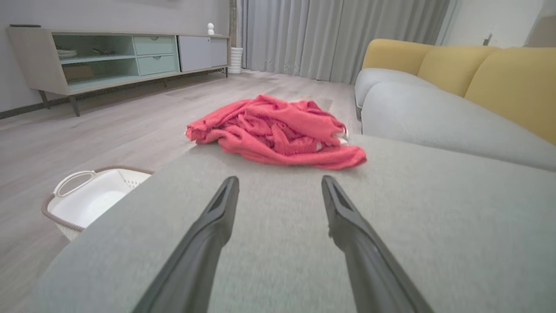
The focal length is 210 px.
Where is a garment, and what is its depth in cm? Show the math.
Location: (278, 130)
Edge pixels: (273, 164), (281, 100)
Apparent span = √((281 - 273)² + (164 - 100)²) = 64 px
Actual span ≈ 9.9 cm
Depth = focal length × actual span / apparent span = 210 × 9.9 / 64 = 32.5 cm
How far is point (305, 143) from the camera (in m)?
0.31
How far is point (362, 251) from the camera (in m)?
0.07
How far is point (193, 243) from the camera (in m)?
0.07
